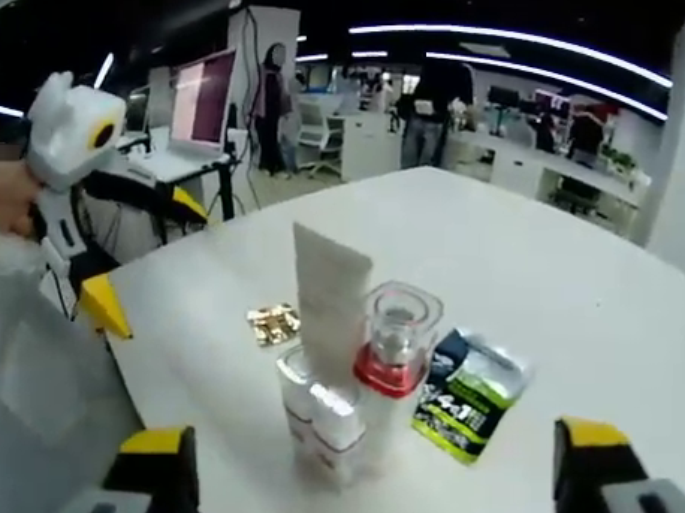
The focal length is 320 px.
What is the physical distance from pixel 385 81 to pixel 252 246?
4686 millimetres

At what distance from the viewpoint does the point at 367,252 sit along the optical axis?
0.542m

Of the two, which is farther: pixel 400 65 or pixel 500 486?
pixel 400 65

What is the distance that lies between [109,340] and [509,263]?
0.664m

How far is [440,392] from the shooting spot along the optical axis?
0.283 m

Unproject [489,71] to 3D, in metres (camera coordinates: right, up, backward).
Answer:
(2.340, 3.199, -4.177)

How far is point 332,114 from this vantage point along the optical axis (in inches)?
123.83

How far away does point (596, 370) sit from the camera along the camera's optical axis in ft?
0.952

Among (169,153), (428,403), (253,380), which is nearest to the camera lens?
(428,403)

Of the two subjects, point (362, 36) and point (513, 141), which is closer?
point (513, 141)

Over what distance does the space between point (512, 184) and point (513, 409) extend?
7.231 ft

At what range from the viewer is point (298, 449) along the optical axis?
232 mm

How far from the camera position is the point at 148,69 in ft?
11.504

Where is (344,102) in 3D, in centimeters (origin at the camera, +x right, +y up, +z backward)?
(-1.2, 178.6, -332.6)

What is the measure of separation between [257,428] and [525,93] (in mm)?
5571

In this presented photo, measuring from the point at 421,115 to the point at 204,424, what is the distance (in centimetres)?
239.7

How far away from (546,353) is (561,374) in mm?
38

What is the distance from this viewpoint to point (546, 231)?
69.1cm

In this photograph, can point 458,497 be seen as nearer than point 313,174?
Yes

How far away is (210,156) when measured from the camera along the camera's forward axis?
0.620 metres

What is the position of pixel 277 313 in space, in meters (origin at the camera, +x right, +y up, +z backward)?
(-0.085, -0.072, -0.394)

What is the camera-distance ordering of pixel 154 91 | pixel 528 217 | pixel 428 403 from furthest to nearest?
pixel 154 91
pixel 528 217
pixel 428 403

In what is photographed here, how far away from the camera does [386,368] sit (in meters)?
0.158
